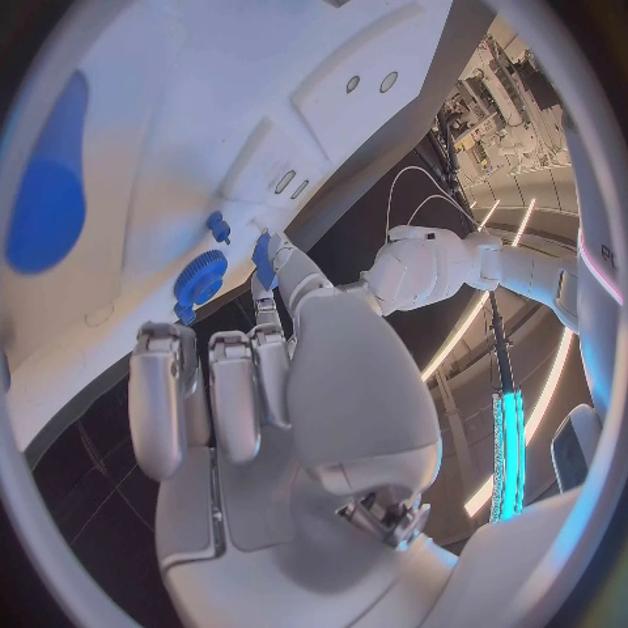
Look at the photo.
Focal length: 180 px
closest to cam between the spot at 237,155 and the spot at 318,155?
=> I'd say the spot at 237,155.
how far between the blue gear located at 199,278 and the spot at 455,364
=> Straight line: 3.517 m.
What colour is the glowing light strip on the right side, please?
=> The glowing strip on the right is cyan.
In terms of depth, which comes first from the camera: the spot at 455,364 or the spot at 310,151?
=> Looks like the spot at 310,151.
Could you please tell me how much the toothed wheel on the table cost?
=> I'm sorry, but the photo can't tell me what the toothed wheel cost.
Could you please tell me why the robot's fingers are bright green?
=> They're actually grey, not green.
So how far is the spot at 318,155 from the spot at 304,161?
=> That's roughly 0.022 m.
